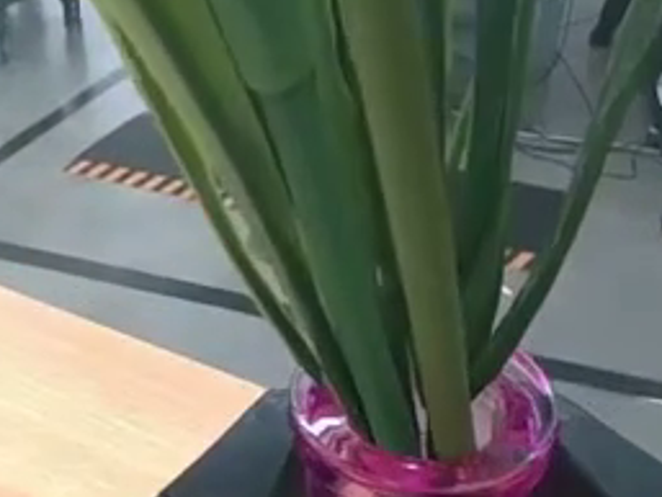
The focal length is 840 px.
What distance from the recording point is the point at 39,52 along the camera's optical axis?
3537mm

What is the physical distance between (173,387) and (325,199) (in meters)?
0.227

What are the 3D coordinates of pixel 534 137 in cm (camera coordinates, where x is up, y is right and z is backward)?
(39.8, 73.4, -306.1)

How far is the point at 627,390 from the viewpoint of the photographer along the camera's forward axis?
191.0 cm

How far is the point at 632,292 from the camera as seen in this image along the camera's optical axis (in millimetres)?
2249

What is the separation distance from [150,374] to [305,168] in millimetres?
234

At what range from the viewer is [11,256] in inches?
89.97

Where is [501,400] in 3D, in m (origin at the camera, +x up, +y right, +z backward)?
(-0.018, 0.020, -0.096)

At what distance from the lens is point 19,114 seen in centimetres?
301.6

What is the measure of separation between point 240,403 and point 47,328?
8.3cm

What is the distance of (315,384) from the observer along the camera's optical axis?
0.090 metres

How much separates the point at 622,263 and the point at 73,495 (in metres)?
2.300

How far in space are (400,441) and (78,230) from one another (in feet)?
7.969

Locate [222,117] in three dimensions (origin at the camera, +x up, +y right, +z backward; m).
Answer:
(0.010, -0.008, -0.066)

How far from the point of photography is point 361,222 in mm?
70

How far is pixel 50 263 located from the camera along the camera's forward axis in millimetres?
2261

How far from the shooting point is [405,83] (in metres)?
0.063
